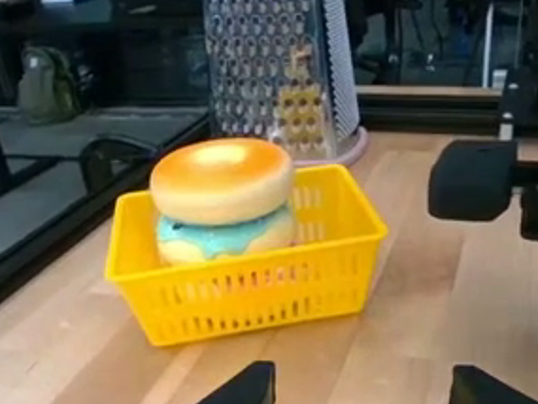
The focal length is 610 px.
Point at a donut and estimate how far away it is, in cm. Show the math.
Location: (223, 180)
Endpoints: (149, 188), (290, 175)
Apparent span = sqrt((290 - 149)^2 + (188 - 175)^2) = 142 px
Actual span ≈ 7.8 cm
Distance = focal length * actual span / apparent span = 610 * 7.8 / 142 = 33.5 cm
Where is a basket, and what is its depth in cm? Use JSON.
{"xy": [299, 284], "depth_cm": 33.9}
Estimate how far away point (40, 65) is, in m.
3.41
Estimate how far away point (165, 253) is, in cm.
35.2
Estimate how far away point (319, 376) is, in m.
0.32
